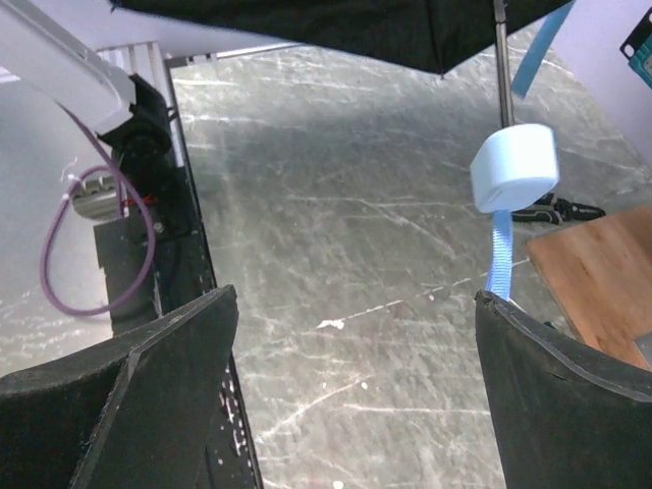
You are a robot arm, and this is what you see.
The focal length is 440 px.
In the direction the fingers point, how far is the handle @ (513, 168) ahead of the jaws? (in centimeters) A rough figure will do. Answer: 5 cm or so.
